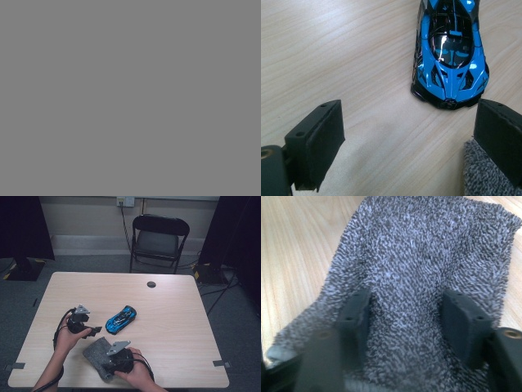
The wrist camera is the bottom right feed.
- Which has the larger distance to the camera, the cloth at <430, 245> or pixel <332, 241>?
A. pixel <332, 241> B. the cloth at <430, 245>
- A
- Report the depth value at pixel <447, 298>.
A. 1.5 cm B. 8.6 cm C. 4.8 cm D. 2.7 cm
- B
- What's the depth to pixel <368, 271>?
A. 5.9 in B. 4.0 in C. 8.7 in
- B
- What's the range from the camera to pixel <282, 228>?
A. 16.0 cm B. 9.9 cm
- A
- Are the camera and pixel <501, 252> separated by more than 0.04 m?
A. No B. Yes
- B
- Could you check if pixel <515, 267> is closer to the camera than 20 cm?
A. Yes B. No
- A
